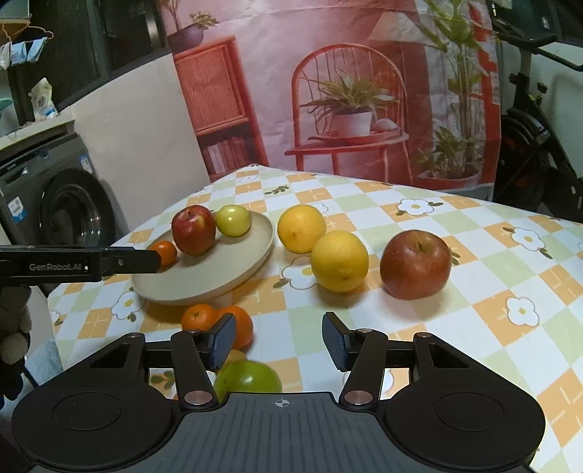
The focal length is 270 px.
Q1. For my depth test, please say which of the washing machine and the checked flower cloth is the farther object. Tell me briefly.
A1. Farther: the washing machine

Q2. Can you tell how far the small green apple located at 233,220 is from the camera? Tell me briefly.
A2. 361 mm, roughly.

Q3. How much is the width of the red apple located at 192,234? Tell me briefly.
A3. 59 mm wide.

